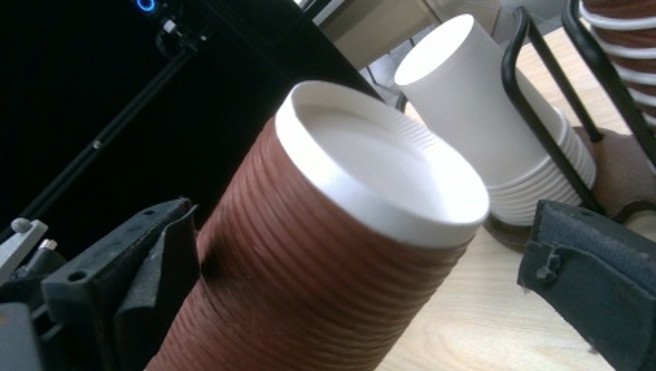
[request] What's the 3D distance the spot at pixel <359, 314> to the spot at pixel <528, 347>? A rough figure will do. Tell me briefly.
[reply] Close to 7 inches.
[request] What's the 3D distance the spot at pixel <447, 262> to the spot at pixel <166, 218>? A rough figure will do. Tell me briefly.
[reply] Close to 3 inches.
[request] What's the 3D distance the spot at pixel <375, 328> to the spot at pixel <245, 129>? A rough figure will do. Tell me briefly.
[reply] Close to 61 inches.
